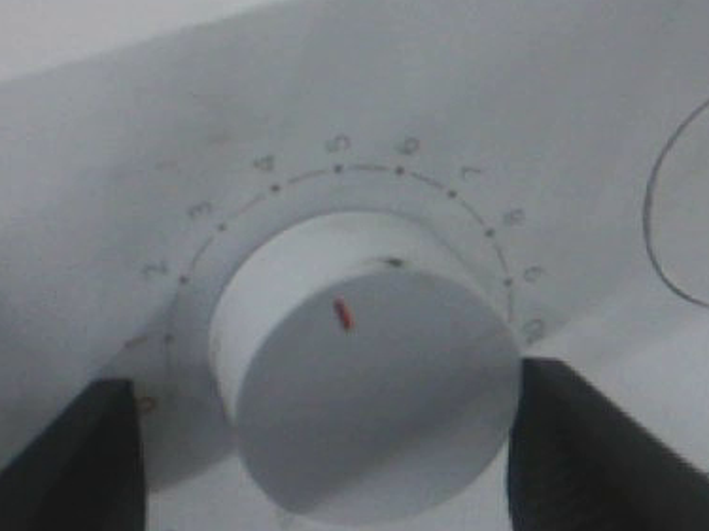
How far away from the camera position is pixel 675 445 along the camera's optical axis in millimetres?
153

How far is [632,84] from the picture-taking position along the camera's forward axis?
0.411ft

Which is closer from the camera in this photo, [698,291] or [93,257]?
[93,257]

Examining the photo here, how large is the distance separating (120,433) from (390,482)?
3.4 centimetres

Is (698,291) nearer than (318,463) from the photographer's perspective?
No

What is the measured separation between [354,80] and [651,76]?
0.040 m

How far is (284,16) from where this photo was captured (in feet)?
0.362

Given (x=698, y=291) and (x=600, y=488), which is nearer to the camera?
(x=600, y=488)

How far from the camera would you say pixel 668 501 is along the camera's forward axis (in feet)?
0.298

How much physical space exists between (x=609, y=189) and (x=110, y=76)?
68mm

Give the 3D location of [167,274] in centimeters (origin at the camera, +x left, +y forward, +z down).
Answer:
(2.4, 11.9, 0.1)

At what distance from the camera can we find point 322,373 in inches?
4.41

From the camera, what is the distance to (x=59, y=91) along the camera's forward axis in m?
0.107

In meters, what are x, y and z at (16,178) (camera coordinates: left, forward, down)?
(0.040, 0.109, -0.010)

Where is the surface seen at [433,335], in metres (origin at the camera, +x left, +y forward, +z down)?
(-0.009, 0.114, 0.008)

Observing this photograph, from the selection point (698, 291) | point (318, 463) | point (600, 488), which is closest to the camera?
point (600, 488)

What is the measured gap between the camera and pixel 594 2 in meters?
0.120

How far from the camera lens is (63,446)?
9.4 cm

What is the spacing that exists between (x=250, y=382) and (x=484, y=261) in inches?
1.49

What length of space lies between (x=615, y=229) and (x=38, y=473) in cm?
8.3

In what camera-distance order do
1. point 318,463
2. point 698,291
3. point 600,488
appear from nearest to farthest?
point 600,488 < point 318,463 < point 698,291

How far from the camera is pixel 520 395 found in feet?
0.388

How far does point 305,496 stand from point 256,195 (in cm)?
3.8
